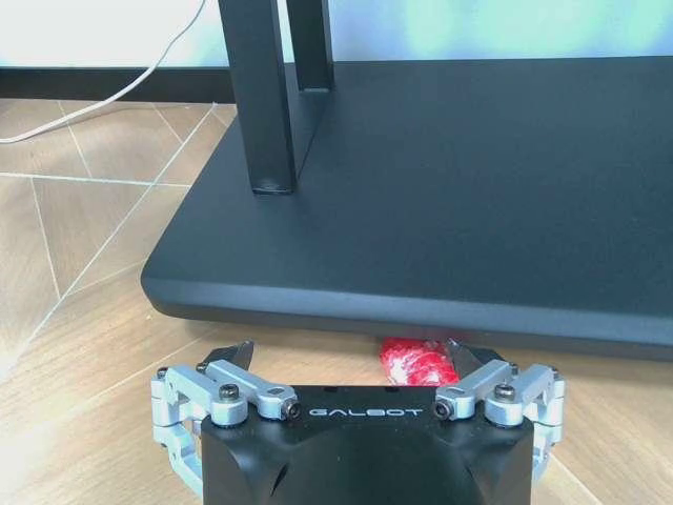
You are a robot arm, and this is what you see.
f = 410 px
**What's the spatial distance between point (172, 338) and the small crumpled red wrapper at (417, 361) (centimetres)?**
23.0 centimetres

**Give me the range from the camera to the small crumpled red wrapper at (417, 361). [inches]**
12.5 inches

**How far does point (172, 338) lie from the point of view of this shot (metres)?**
0.391 metres

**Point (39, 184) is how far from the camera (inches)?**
23.3 inches

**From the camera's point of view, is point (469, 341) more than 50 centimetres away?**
no

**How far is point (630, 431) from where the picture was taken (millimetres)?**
300 millimetres

